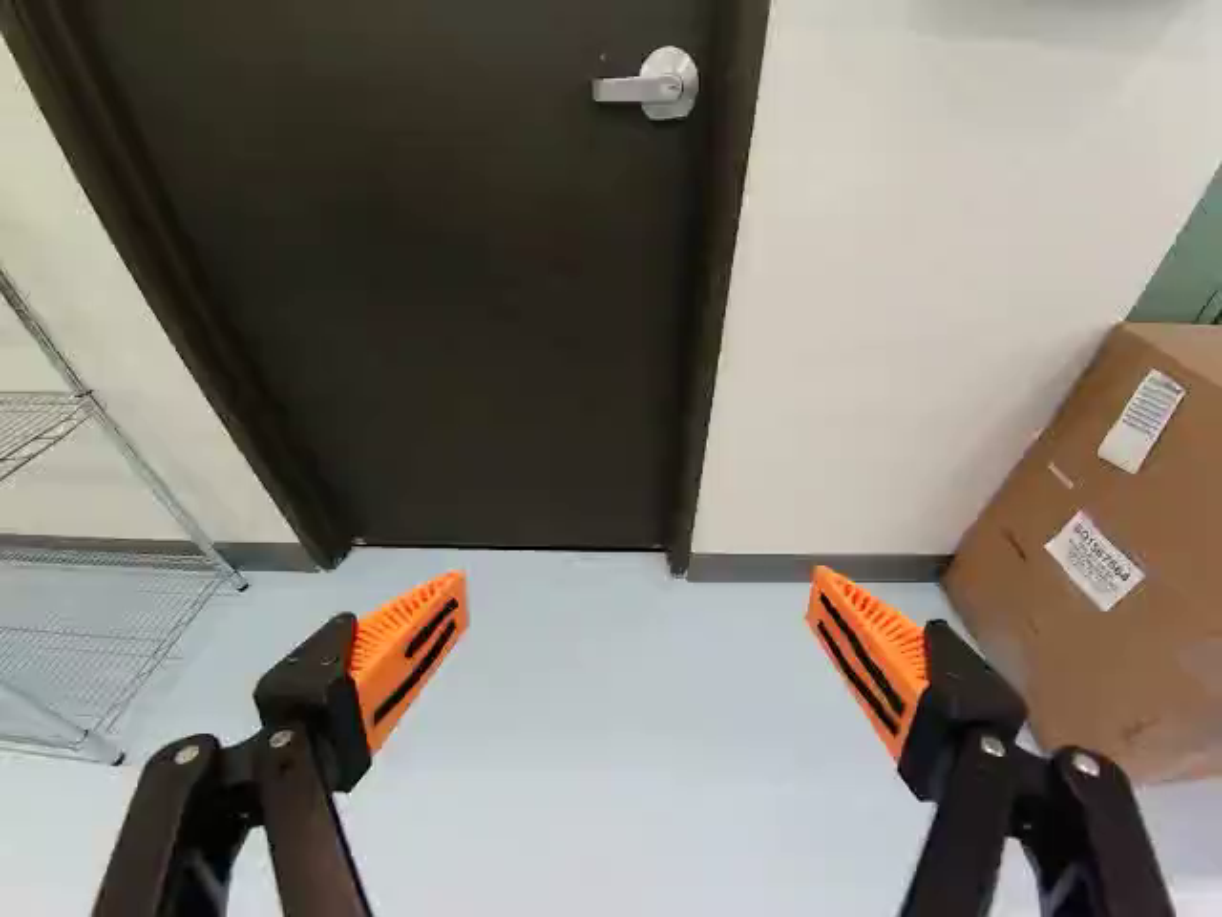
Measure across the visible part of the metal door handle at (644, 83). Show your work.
Actual size ~ 14.4 cm
Edges: (592, 83), (697, 83)
Apparent size = 697 - 592 = 105 px
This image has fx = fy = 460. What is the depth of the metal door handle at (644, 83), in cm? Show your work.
Distance from the camera = focal length * actual size / apparent size = 460 * 14.4 / 105 = 63.1 cm
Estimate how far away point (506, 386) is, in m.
0.945
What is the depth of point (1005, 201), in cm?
65.5
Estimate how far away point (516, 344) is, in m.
0.886
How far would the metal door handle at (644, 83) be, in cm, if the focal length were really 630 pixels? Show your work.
Distance from the camera = focal length * actual size / apparent size = 630 * 14.4 / 105 = 86.4 cm
